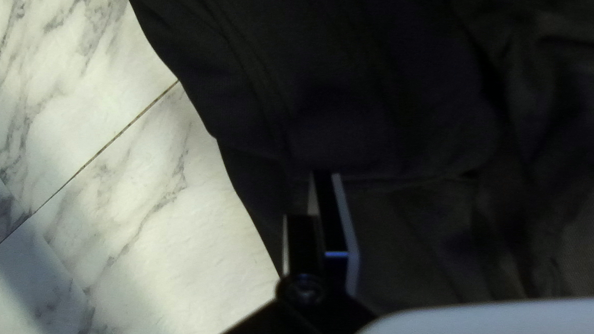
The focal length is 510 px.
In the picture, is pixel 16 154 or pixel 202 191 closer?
pixel 202 191

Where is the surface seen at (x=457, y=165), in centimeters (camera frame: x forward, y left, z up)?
(18.0, -5.4, 0.0)

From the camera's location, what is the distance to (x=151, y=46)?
230 mm

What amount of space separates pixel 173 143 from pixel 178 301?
4.00 inches

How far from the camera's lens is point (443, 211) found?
7.83 inches

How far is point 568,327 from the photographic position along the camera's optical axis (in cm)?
7.9

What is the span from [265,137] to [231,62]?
33 millimetres

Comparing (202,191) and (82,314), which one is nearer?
(202,191)

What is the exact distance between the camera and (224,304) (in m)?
0.291

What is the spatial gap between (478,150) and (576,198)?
0.108 feet

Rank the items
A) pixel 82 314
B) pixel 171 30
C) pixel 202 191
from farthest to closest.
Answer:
1. pixel 82 314
2. pixel 202 191
3. pixel 171 30

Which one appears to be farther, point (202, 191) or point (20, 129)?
point (20, 129)

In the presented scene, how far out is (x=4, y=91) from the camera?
0.303 meters

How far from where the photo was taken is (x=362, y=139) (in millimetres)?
191

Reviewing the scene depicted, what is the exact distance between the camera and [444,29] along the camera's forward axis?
17.4 cm

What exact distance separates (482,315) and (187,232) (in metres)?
0.220

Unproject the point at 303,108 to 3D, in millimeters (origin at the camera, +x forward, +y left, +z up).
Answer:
(205, -2, 22)

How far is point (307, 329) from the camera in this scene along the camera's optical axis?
0.099 meters

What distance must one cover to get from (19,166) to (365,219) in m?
0.231

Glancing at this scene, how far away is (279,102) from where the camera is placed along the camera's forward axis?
0.211m

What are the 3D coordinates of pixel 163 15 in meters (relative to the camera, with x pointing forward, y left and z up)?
(0.220, 0.056, 0.063)

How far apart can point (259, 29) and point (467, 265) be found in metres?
0.120

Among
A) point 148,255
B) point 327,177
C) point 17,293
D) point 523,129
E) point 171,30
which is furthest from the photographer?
point 17,293
